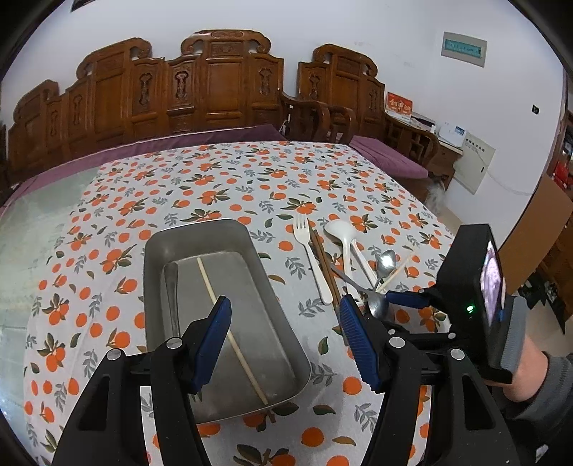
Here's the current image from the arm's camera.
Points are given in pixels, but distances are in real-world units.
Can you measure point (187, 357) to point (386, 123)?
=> about 1763 millimeters
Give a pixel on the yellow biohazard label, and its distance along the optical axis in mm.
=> No yellow biohazard label in view, so I can't say.
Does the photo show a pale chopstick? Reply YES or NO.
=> YES
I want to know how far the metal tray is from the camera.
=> about 227 millimeters
